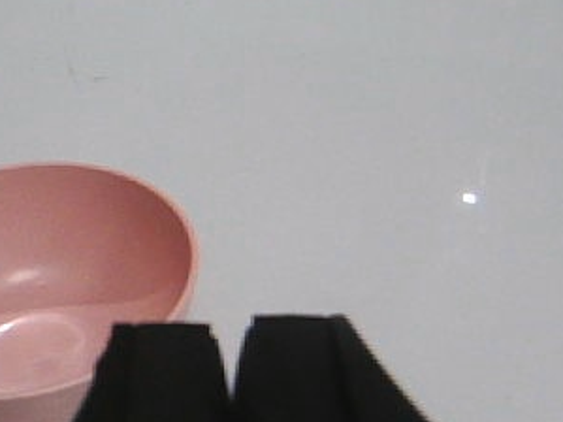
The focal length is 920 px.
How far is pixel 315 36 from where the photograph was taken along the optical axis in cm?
63.8

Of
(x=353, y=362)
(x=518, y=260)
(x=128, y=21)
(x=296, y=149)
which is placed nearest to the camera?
(x=353, y=362)

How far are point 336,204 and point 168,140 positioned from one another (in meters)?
0.11

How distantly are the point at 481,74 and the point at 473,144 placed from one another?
8.3 centimetres

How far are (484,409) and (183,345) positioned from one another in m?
0.30

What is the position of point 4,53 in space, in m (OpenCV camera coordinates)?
(-0.186, -0.105, 0.606)

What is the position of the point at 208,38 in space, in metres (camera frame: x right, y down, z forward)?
(-0.050, -0.119, 0.631)

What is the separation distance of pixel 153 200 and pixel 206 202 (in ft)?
0.31

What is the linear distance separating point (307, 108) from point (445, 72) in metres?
0.10

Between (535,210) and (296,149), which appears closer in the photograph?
(535,210)

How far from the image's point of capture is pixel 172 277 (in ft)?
1.29

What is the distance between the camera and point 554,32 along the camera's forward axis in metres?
0.65

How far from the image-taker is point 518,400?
391 mm

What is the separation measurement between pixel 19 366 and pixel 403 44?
361mm

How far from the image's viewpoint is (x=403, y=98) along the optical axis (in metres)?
0.58

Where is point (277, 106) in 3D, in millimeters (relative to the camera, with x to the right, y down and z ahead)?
(-2, -64, 563)

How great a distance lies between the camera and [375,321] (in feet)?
1.39

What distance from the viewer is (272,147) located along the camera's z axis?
1.730 feet

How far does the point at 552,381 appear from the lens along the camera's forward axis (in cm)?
39.9

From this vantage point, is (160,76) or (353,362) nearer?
(353,362)

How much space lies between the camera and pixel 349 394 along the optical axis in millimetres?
96

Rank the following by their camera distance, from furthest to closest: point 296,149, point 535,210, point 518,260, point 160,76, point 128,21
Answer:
1. point 128,21
2. point 160,76
3. point 296,149
4. point 535,210
5. point 518,260

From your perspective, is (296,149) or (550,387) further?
(296,149)
